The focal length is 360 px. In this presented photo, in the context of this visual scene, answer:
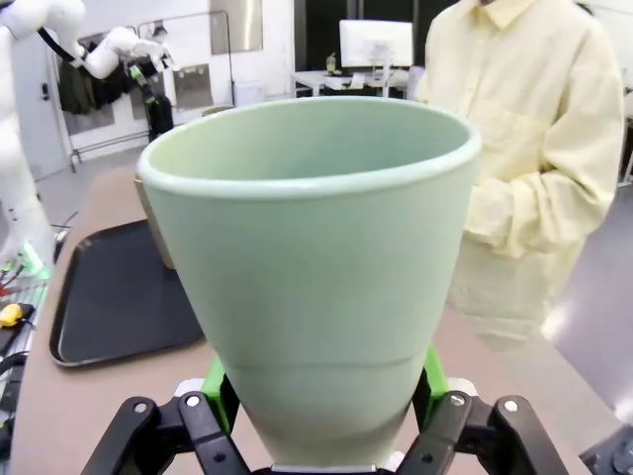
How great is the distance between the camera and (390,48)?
9.133ft

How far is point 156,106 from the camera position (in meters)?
3.417

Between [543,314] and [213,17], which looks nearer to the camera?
[543,314]

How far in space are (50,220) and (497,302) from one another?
10.884ft

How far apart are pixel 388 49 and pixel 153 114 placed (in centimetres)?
251.8

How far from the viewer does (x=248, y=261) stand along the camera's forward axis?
6.0 cm

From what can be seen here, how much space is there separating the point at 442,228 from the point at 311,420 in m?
0.065

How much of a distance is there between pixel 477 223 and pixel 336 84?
2698 millimetres

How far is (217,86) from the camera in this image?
379.1 cm

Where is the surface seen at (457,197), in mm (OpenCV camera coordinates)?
(26, -10, 62)

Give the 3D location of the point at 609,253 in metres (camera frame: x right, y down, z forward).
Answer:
(2.122, 0.035, 1.987)

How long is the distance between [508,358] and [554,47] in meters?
1.346

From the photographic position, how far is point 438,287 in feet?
0.249

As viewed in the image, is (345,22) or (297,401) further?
(345,22)

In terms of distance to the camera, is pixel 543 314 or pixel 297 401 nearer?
pixel 297 401

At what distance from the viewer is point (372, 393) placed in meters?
0.088

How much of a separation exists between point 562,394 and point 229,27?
4408 millimetres

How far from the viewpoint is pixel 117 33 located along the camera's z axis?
83.5 centimetres

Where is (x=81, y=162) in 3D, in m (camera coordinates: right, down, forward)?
(-2.851, -1.040, 3.583)

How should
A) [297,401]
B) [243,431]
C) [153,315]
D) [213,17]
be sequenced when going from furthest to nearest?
[213,17] > [153,315] > [243,431] > [297,401]

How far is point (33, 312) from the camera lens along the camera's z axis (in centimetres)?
64.1

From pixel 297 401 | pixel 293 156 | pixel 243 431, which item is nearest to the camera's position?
pixel 297 401

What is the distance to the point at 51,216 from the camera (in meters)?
2.584
